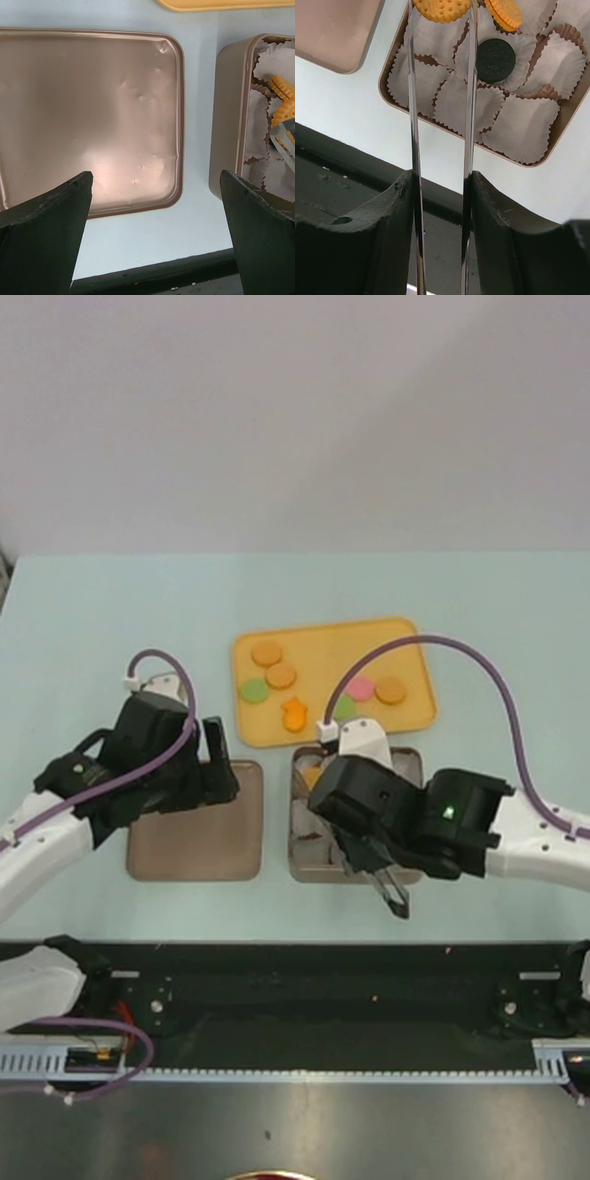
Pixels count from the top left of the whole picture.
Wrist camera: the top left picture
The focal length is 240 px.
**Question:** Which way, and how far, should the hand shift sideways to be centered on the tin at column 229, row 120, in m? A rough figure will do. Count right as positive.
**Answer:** +0.08

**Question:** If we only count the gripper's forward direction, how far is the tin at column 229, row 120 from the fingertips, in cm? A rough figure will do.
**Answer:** 10

